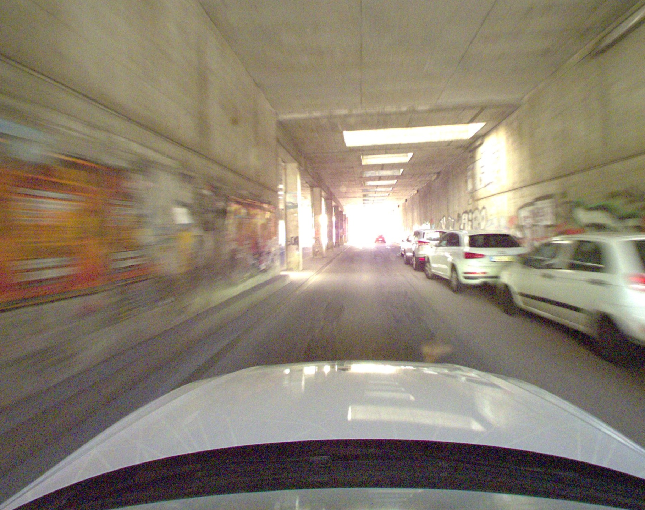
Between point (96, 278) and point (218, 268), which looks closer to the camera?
point (96, 278)

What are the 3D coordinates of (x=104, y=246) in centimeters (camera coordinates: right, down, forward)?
(-204, -9, 343)

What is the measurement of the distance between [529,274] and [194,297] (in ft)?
17.1

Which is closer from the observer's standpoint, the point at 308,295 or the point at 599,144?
the point at 599,144

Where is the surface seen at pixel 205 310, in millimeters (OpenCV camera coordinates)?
(-1741, 819, 5454)

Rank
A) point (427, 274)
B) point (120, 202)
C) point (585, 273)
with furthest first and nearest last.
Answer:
point (427, 274) > point (585, 273) > point (120, 202)

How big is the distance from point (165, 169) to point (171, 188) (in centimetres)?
26

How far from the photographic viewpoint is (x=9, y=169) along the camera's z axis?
8.25ft

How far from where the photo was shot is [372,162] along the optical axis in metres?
17.0

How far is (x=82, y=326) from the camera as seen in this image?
317 cm

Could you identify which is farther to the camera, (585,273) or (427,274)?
(427,274)

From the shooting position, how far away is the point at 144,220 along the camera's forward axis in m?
3.93

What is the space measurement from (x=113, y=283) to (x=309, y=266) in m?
11.8

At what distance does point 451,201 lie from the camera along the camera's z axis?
17456 mm

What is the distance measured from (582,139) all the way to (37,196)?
889cm

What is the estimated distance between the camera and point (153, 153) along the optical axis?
412cm

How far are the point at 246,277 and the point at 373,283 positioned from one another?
4.34 metres

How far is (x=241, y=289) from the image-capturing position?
705 cm

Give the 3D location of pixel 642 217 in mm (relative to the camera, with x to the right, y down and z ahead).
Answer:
(5398, -613, 5354)

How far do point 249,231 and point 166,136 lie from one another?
3.29m

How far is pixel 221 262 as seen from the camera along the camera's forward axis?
6093mm

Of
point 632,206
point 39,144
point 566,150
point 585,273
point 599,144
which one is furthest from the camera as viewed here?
point 566,150

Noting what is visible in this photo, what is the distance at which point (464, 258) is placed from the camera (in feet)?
26.0
